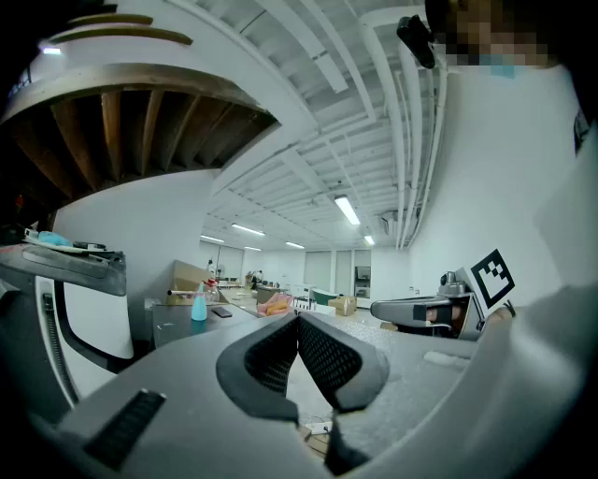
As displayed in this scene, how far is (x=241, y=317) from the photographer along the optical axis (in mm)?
778

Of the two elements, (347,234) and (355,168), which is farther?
(347,234)

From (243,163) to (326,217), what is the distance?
2666mm

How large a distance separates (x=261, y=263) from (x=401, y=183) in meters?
5.853

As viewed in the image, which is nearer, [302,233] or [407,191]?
[407,191]

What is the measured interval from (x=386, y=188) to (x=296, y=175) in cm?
159.7

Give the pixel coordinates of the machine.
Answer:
[92,318]

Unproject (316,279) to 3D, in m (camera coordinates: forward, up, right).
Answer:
(5.660, -1.657, 0.840)

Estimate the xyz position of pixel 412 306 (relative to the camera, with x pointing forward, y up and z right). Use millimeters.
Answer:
(122, -76, 132)

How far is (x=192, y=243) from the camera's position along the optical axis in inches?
67.01

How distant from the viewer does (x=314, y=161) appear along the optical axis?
1.837 metres

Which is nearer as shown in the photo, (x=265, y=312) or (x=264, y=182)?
(x=264, y=182)

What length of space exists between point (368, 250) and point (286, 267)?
3.543 metres

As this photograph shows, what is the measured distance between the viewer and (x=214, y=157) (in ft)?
4.882

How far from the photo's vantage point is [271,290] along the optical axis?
4.919 metres

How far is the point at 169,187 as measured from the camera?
52.24 inches

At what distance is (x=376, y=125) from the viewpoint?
1.130 meters

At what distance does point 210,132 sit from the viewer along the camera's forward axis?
3.352 ft
